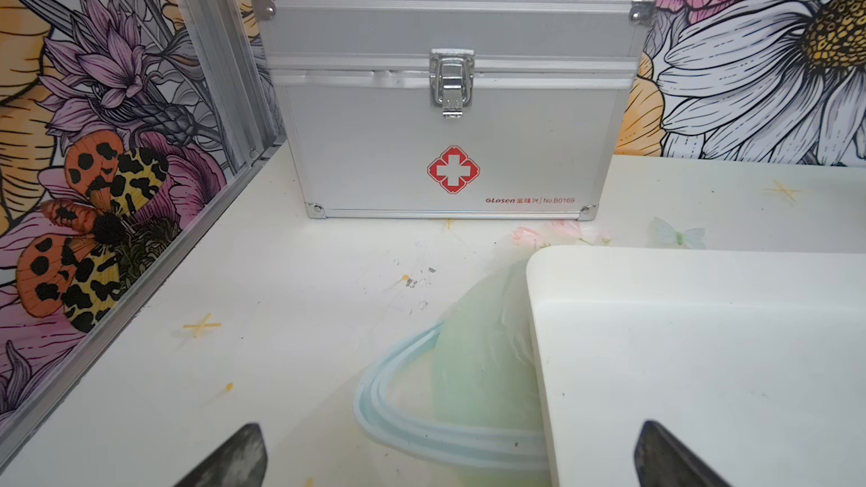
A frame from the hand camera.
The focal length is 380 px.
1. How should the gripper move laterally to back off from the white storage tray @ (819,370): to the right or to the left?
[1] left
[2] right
[1] left
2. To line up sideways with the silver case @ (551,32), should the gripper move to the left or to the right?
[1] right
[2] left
[1] right
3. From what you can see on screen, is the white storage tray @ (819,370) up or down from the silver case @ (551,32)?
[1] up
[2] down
[2] down
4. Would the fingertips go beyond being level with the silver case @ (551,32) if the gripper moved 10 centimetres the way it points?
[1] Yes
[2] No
[2] No
